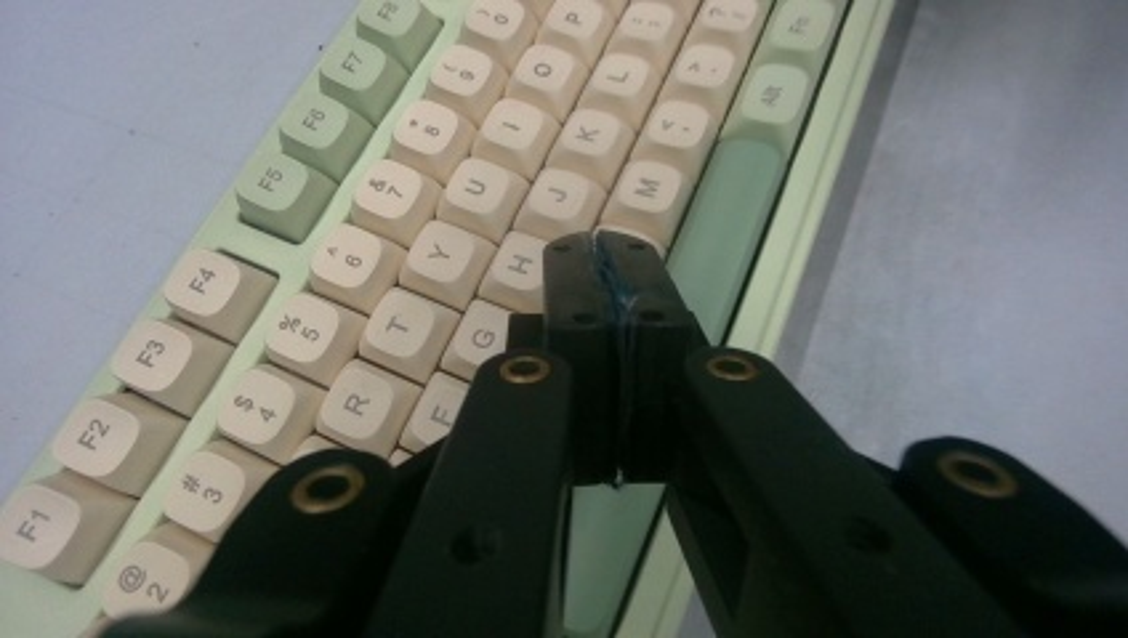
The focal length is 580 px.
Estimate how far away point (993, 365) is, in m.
0.138
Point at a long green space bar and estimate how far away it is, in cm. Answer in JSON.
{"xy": [724, 211], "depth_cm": 13.1}
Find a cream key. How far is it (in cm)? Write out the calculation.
Location: (440, 251)
Opposite edges: (429, 296), (461, 231)
Span in the image = sqrt((461 - 429)^2 + (296 - 231)^2) = 72 px
Physical span ≈ 1.7 cm
Distance = focal length * physical span / span in the image = 580 * 1.7 / 72 = 13.7 cm
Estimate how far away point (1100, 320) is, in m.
0.139
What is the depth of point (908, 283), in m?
0.148
